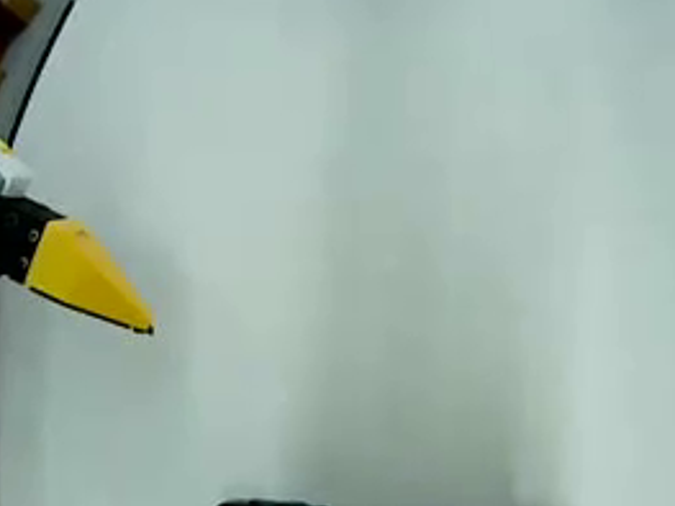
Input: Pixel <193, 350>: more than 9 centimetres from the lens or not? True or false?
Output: true
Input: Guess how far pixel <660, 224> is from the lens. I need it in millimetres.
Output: ~174 millimetres
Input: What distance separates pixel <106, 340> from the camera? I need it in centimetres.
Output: ~22.4 centimetres
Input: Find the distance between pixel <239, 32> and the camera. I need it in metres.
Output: ~0.263 metres
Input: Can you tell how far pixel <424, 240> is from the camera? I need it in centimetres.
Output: ~19.6 centimetres
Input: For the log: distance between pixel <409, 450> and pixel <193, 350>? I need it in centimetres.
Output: ~9.3 centimetres
